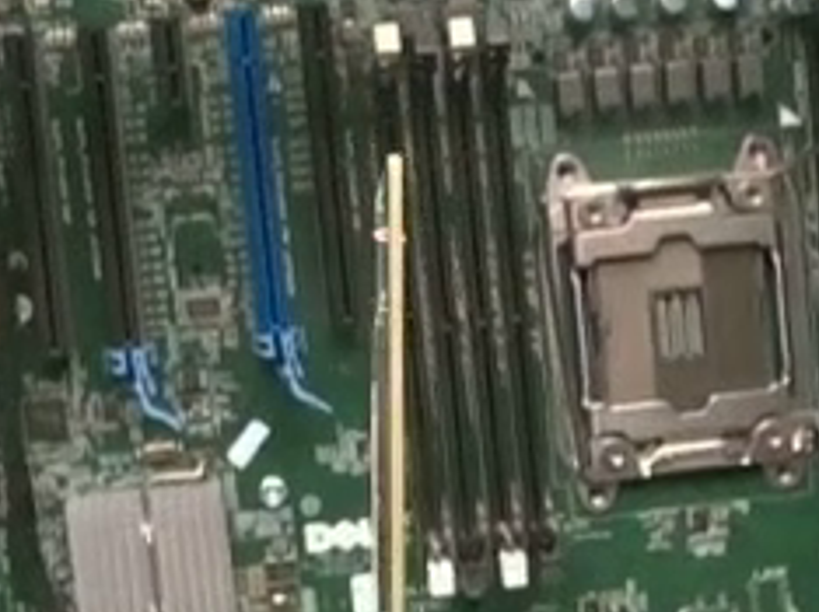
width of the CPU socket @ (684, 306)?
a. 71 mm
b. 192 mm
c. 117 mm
a
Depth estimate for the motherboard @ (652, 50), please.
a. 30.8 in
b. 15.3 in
b
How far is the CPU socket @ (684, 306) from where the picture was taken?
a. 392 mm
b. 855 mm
a
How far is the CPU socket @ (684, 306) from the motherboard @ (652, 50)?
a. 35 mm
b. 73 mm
b
